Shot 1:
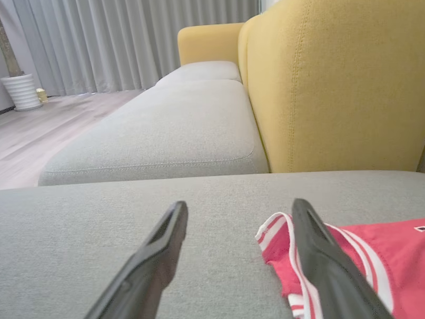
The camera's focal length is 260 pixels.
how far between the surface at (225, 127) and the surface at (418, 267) 60 centimeters
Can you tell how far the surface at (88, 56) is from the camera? 373 centimeters
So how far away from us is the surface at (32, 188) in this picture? 49 centimeters
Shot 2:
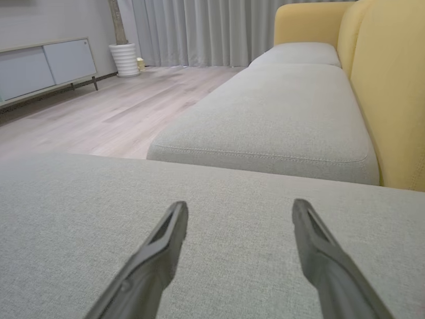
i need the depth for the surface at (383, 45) 73 centimeters
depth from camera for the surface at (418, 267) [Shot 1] 17 centimeters
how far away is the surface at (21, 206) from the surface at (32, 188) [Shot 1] 9 centimeters
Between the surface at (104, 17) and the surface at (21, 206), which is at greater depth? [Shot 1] The surface at (104, 17)
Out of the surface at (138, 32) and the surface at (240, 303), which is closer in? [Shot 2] The surface at (240, 303)
